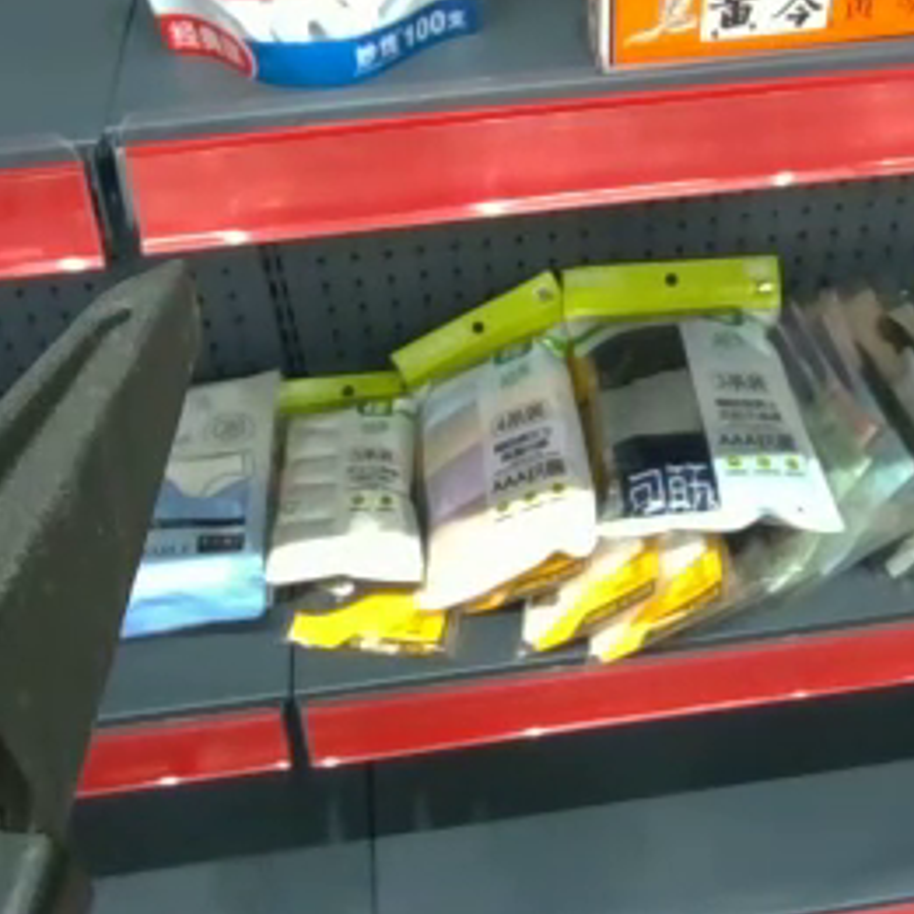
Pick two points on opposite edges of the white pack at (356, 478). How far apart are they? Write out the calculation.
True size: about 8.5 cm
Endpoints: (282, 481), (412, 477)
Size in the image = sqrt((412 - 282)^2 + (481 - 477)^2) = 130 px
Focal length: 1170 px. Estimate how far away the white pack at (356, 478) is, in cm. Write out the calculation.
Distance = focal length * true size / size in the image = 1170 * 8.5 / 130 = 76.5 cm
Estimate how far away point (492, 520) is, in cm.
72.0
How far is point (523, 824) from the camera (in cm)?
103.6
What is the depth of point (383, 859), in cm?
101.7
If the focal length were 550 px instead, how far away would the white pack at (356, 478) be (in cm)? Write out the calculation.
Distance = focal length * true size / size in the image = 550 * 8.5 / 130 = 36.0 cm
